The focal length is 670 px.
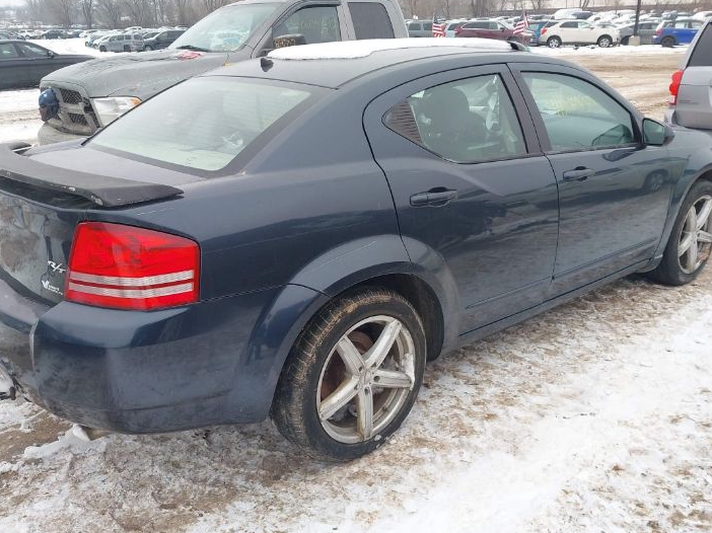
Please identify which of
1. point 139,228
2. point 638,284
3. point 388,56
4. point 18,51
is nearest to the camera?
point 139,228

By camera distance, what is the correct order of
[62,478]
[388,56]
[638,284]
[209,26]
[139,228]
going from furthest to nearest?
[209,26]
[638,284]
[388,56]
[62,478]
[139,228]

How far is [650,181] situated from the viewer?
13.2 ft

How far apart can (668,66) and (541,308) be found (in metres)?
21.9

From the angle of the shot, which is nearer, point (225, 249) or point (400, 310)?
point (225, 249)

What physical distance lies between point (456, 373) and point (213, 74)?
80.6 inches

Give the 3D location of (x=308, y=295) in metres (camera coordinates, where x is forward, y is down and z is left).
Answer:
(2.48, 0.11, 0.17)

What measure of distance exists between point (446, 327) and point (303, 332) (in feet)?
2.68

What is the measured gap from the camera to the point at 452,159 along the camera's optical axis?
10.0 ft

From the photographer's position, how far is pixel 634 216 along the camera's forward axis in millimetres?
3976

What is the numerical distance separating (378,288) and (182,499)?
1152mm

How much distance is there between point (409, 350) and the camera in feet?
9.74

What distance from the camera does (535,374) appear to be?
356 centimetres

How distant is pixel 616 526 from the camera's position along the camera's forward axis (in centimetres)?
247

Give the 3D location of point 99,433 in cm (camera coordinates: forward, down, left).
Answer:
(254, 64, 98)

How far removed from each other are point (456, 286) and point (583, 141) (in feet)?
4.32

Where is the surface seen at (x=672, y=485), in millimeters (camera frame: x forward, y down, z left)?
(2681, 870, -1255)

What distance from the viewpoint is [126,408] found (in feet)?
7.44

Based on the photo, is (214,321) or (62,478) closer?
(214,321)

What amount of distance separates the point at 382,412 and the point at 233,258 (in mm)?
1089

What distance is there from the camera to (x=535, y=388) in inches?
135

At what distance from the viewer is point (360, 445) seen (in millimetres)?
2849

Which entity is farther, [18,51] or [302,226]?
[18,51]
